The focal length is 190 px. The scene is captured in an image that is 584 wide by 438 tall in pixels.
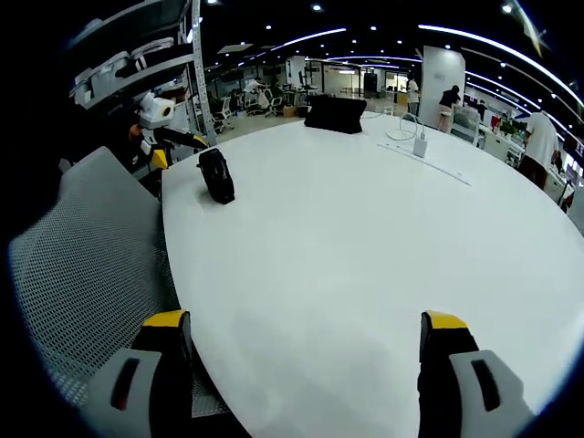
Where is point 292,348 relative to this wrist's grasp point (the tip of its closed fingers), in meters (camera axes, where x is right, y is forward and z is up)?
(-0.010, 0.022, -0.048)

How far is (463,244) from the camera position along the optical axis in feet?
0.694

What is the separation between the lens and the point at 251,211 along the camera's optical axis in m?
0.303

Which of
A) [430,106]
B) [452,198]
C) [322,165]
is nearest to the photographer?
[452,198]

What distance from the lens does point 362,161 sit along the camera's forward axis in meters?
0.421

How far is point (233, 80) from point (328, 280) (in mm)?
5862

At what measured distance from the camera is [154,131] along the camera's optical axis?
11.94 inches

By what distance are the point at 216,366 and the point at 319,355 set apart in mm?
96

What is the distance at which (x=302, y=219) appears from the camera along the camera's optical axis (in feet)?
0.911

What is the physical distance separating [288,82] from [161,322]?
19.613 feet

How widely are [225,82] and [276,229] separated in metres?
5.707

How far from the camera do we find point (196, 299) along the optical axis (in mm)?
187

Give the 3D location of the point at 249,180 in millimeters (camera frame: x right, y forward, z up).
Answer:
(-103, 384, 91)

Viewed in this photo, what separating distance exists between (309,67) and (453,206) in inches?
233.64

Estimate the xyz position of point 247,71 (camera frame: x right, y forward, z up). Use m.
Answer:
(-1.448, 4.048, 4.280)

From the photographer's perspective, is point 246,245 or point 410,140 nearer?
point 246,245

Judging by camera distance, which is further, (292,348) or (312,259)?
(312,259)

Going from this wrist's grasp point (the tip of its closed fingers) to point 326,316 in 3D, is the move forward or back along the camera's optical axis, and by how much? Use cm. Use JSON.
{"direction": "forward", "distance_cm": 4.4}

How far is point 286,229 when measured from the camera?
10.41 inches

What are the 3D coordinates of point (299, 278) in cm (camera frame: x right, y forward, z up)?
(0.0, 20.5, -5.9)

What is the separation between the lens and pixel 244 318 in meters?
0.172

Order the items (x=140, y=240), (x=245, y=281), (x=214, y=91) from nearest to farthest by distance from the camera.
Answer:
(x=245, y=281), (x=140, y=240), (x=214, y=91)

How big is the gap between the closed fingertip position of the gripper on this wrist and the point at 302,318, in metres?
0.052

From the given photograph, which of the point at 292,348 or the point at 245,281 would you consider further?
the point at 245,281

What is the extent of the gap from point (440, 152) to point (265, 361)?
2.304 ft

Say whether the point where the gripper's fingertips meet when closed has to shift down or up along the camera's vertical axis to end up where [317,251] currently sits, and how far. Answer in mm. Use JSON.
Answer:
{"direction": "up", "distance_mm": 29}

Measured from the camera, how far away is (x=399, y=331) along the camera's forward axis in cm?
14.6
